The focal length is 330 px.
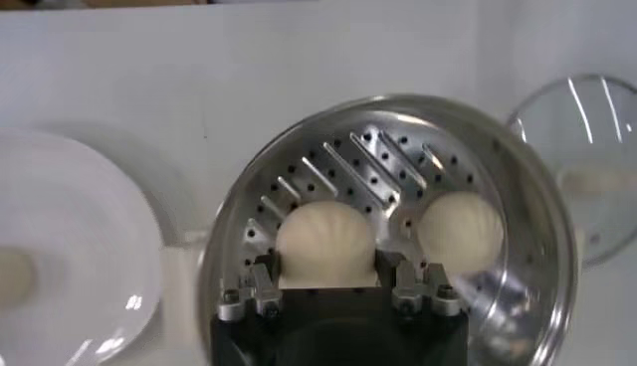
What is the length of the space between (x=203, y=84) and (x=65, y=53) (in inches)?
6.45

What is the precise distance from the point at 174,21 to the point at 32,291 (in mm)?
397

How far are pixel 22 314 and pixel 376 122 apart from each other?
1.694 feet

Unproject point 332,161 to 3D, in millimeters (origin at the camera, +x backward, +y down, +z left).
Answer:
(-302, -25, -11)

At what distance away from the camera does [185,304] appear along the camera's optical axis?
25.4 centimetres

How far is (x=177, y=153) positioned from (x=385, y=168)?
0.27 meters

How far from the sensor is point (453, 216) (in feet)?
0.94

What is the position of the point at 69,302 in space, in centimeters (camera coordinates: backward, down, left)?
(-43.4, 15.2, 33.7)

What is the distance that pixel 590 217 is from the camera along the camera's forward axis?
1.693 ft

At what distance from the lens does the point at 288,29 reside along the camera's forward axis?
419 millimetres

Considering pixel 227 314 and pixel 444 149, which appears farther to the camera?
pixel 444 149

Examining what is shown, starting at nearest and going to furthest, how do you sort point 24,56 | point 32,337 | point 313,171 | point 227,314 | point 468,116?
point 227,314
point 468,116
point 313,171
point 24,56
point 32,337

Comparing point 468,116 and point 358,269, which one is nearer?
point 358,269

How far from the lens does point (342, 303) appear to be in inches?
6.05

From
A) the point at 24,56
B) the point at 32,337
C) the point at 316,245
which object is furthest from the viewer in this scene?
the point at 32,337

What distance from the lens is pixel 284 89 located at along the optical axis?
430 mm

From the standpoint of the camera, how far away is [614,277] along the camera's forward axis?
541mm

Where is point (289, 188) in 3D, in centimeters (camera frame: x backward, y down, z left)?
(-30.1, 0.0, 2.9)

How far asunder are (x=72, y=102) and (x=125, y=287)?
245 mm

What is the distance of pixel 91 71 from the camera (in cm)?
39.8

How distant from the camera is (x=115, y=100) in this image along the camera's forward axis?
407 mm

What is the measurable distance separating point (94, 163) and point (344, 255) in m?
0.34

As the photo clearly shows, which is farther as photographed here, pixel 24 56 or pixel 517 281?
pixel 24 56
